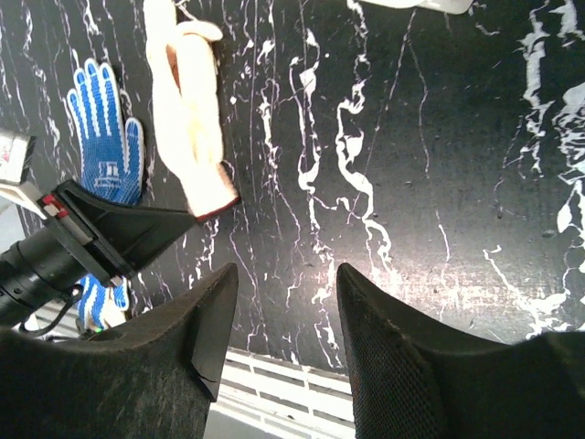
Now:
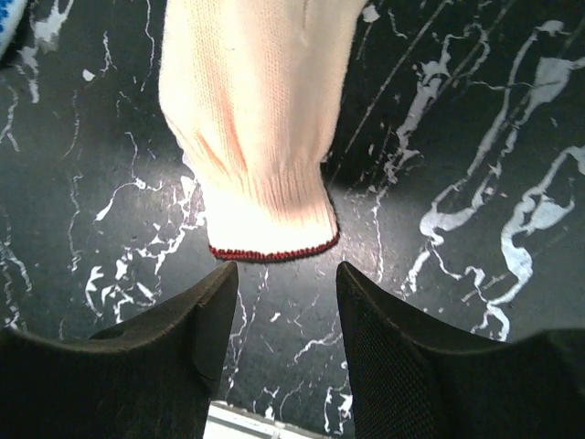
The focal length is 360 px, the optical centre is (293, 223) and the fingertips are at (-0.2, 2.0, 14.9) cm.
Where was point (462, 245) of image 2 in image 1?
[325, 186]
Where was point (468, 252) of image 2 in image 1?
[331, 189]
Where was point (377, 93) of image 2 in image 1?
[250, 130]
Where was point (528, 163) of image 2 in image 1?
[326, 123]
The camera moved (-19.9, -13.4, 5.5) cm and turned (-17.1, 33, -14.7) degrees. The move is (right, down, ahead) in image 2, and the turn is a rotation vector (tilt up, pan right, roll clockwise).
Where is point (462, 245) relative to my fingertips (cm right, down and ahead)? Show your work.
Match in image 1: (325, 186)
Lens distortion: small
With the camera's turn undone = (325, 186) rotated by (17.1, -33, 14.7) degrees = (124, 37)
Parallax in x = 124 - 462 = -338 px
Pixels from centre = 124 - 293 = -169 px
Depth = (focal length * move right - pixels from centre * move ahead) / parallax = (360 * (-19.9) - (-169) * 5.5) / (-338) = (-7164 - (-929.5)) / (-338) = -6234.5 / (-338) = 18.4 cm
Right of the camera: about 8.8 cm
Down from the camera: about 1.1 cm
Offset = (right, down, depth) - fingertips = (8.8, 1.1, 18.4) - (-0.2, 2.0, 14.9) = (9.0, -0.9, 3.5) cm
Between the fingers? no
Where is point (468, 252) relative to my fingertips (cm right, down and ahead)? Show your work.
Match in image 1: (331, 189)
Lens distortion: small
With the camera's turn undone = (331, 189) rotated by (17.1, -33, 14.7) degrees = (131, 44)
Parallax in x = 131 - 468 = -337 px
Pixels from centre = 131 - 293 = -162 px
Depth = (focal length * move right - pixels from centre * move ahead) / parallax = (360 * (-19.9) - (-162) * 5.5) / (-337) = (-7164 - (-891)) / (-337) = -6273 / (-337) = 18.6 cm
Right of the camera = (x - centre x) * depth / focal length = (468 - 293) * 18.6 / 360 = 9.0 cm
Down from the camera = (y - centre y) * depth / focal length = (252 - 223) * 18.6 / 360 = 1.5 cm
Offset = (right, down, depth) - fingertips = (9.0, 1.5, 18.6) - (-0.2, 2.0, 14.9) = (9.2, -0.5, 3.7) cm
Between the fingers? no
